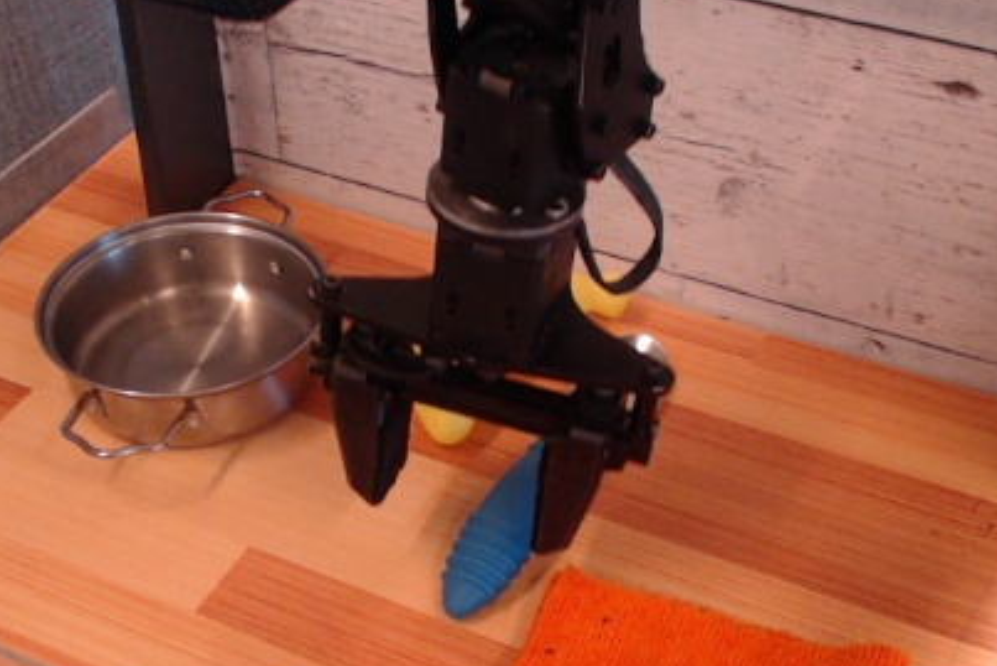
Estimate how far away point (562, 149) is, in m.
0.362
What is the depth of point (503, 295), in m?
0.386
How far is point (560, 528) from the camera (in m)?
0.428
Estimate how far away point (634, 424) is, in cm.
40.9
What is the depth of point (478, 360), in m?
0.398
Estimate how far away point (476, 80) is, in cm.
35.1
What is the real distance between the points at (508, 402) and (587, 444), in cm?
2.7
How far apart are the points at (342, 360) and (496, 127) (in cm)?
8.9
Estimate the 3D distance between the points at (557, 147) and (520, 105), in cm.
1.6
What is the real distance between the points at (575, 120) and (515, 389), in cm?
9.3
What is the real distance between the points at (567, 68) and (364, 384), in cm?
10.7
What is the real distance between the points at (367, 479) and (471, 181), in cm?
10.6
